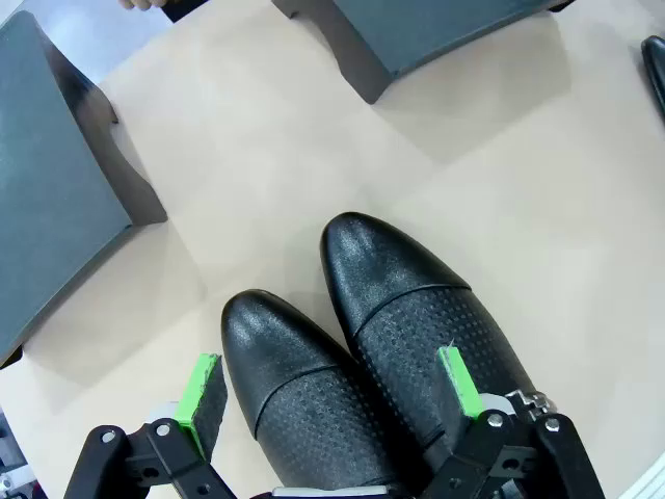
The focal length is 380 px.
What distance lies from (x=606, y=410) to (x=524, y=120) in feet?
0.786

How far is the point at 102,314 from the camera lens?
0.889ft

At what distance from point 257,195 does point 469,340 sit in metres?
0.175

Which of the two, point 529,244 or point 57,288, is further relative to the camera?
point 529,244

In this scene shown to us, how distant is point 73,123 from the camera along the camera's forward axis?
20.4cm

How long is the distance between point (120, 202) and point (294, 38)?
0.649 feet

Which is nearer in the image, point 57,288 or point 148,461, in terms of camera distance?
point 148,461

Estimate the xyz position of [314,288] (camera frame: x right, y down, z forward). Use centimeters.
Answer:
(-1.2, 2.3, 25.7)

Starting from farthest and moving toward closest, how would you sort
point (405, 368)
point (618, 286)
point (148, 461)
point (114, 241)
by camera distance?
point (618, 286) → point (114, 241) → point (405, 368) → point (148, 461)

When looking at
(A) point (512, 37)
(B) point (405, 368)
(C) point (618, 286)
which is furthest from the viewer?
(A) point (512, 37)

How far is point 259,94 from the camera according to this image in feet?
0.922

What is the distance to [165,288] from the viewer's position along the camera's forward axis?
0.268 m

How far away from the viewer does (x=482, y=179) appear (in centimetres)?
25.5

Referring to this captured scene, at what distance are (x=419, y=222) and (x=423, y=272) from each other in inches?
2.18

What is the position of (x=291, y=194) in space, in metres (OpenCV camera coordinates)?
(-0.029, -0.043, 0.267)

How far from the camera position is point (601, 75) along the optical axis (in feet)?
0.836

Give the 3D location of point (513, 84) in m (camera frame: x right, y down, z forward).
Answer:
(0.148, -0.139, 0.262)

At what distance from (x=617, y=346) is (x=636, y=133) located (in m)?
0.188

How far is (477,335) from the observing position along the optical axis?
194mm

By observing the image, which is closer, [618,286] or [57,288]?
[57,288]

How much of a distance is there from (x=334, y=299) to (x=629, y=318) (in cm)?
23.5

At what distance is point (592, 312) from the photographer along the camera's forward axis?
0.234 metres

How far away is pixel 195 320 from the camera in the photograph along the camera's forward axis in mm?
263
